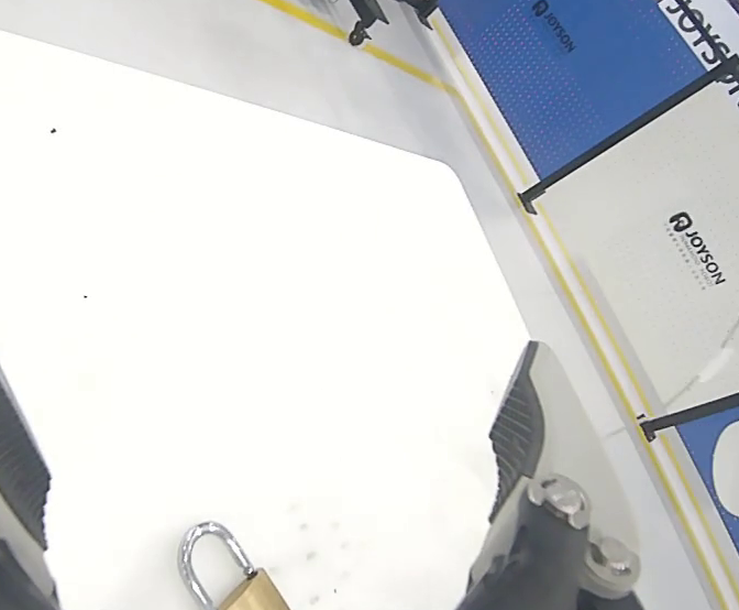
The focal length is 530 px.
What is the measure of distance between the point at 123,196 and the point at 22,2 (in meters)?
1.395

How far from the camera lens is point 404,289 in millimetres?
537

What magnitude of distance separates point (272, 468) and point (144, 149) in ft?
0.782

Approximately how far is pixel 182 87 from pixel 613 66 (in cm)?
312.3

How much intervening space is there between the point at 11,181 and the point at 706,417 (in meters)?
3.196

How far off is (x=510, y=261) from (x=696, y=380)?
104.5 cm

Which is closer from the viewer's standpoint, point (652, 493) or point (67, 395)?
point (67, 395)

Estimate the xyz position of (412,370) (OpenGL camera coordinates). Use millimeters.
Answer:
(38, -59, -490)

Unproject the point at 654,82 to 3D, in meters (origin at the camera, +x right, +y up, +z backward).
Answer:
(1.418, 1.113, -2.894)

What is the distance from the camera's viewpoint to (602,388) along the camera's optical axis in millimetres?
2911

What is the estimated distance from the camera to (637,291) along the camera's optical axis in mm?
2985

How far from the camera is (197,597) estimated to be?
253 millimetres

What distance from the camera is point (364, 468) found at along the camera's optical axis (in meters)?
0.391

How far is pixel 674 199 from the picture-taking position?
285.5 cm

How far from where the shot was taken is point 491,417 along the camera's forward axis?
1.837 feet

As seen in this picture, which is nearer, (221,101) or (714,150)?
(221,101)

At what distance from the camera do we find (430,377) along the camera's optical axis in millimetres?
507

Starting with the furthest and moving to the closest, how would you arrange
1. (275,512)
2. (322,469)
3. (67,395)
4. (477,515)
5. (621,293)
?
(621,293) → (477,515) → (322,469) → (275,512) → (67,395)

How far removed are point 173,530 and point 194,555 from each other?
0.018 m

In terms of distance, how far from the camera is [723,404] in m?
2.766

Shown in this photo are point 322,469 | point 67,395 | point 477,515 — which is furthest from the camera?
point 477,515

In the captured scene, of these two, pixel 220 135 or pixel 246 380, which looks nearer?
pixel 246 380

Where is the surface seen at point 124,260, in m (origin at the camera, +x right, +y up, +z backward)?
(-0.150, 0.028, -0.306)
